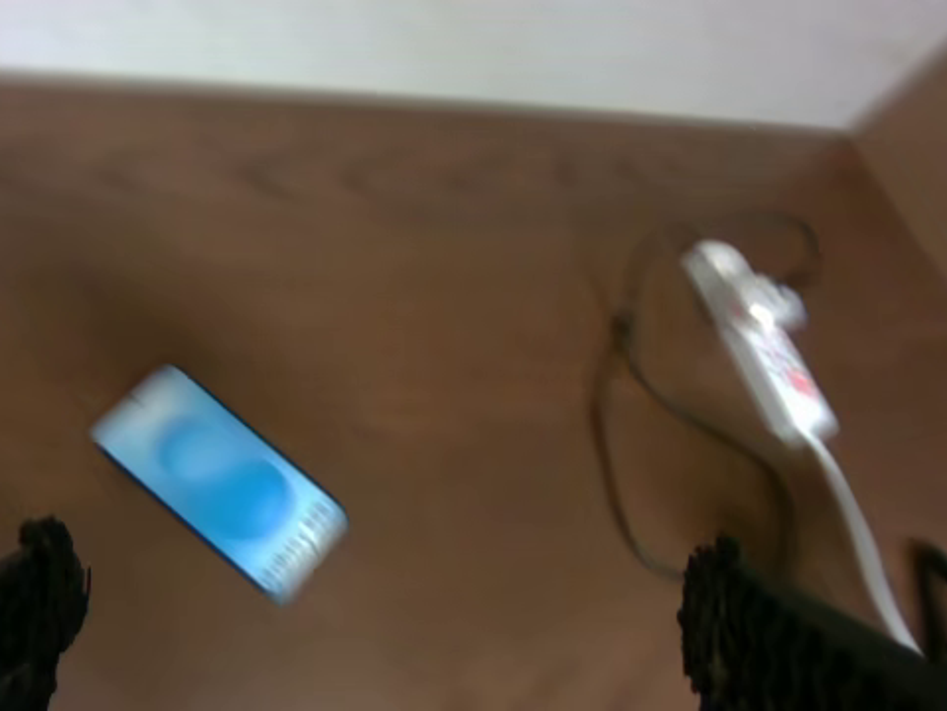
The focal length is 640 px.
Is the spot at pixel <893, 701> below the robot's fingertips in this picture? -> Yes
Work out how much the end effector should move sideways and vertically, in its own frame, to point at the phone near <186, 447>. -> Left by 5.0 inches and down by 6.6 inches
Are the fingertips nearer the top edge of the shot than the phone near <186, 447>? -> No
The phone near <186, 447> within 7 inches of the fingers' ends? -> No
